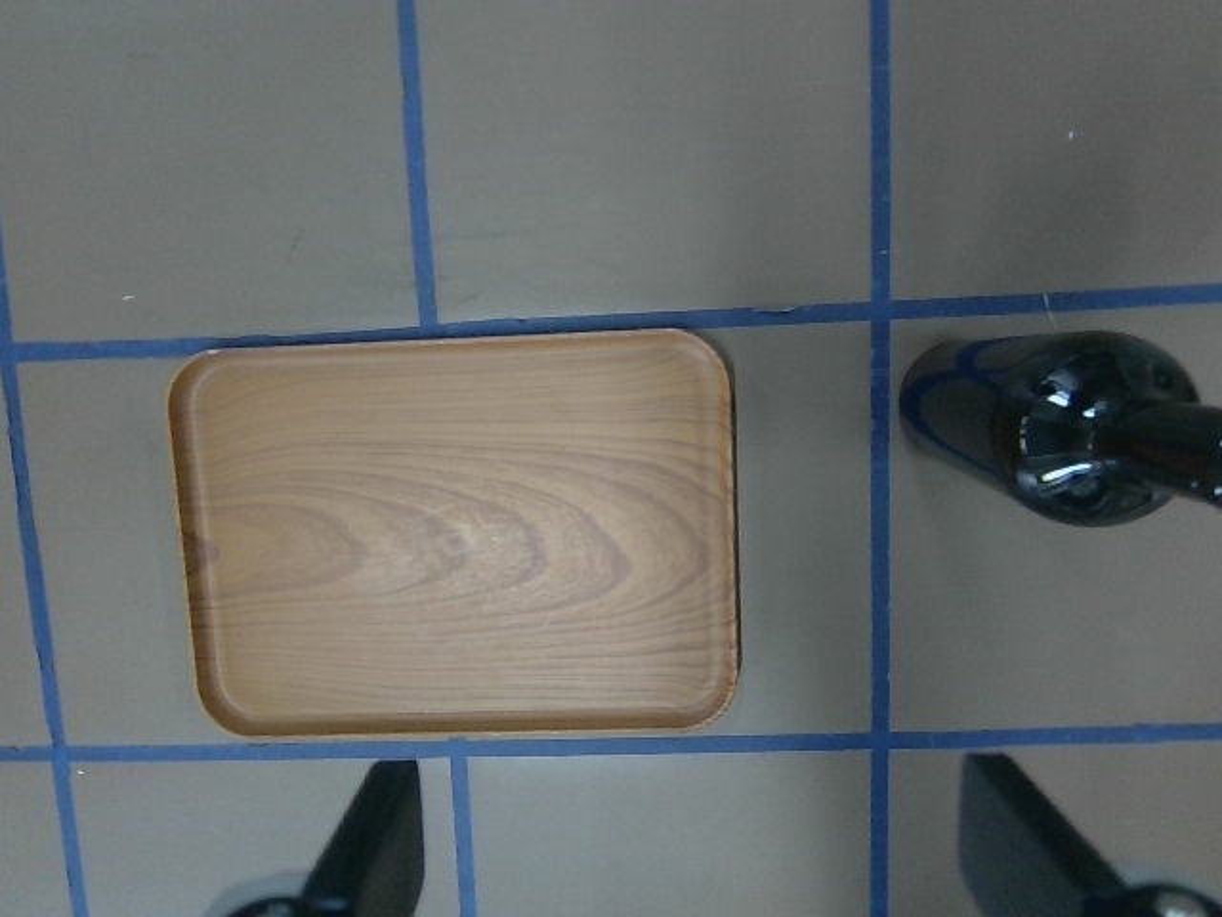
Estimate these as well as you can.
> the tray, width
Approx. 31.2 centimetres.
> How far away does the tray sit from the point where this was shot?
Approx. 49.8 centimetres.
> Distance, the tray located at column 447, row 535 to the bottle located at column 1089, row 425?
Approx. 32.7 centimetres.
